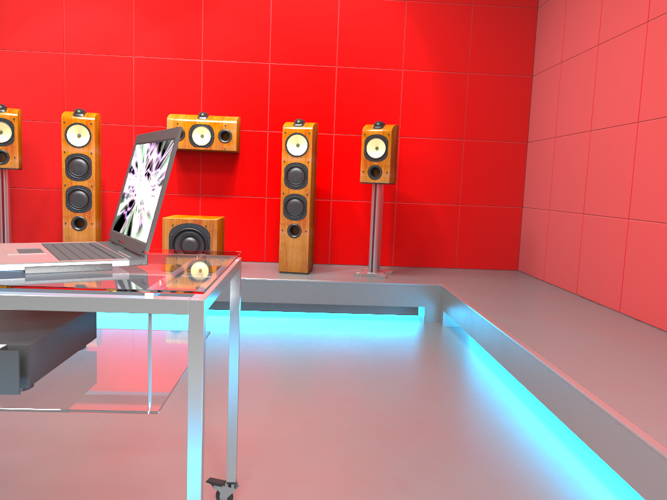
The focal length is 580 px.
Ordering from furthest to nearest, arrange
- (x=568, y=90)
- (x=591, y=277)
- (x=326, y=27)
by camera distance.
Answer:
(x=326, y=27) → (x=568, y=90) → (x=591, y=277)

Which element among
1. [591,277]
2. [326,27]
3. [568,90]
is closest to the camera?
[591,277]

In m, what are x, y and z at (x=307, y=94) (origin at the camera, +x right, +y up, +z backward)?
(-0.20, 1.17, -4.35)

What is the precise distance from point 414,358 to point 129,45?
10.1 feet

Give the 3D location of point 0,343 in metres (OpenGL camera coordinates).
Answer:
(-0.58, -0.16, -1.01)

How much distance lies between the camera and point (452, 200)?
4.49m

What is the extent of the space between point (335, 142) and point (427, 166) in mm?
731

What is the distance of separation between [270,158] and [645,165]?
8.33 ft

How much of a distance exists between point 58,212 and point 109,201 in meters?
0.39

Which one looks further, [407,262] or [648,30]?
[407,262]

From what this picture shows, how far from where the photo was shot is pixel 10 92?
13.9 feet

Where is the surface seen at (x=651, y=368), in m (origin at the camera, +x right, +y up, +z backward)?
(1.16, -0.43, -2.10)

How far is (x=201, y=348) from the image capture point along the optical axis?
0.95 m

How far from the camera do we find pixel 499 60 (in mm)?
4378

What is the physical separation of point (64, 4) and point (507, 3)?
3266 mm

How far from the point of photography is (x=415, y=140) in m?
4.42

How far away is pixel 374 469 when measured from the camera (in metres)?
1.79

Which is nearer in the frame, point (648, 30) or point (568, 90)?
point (648, 30)

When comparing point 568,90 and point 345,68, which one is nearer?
point 568,90

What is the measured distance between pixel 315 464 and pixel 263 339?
145 cm

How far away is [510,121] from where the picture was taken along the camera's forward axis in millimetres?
4437

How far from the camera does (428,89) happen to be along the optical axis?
4.38 metres

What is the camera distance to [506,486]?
5.63 feet
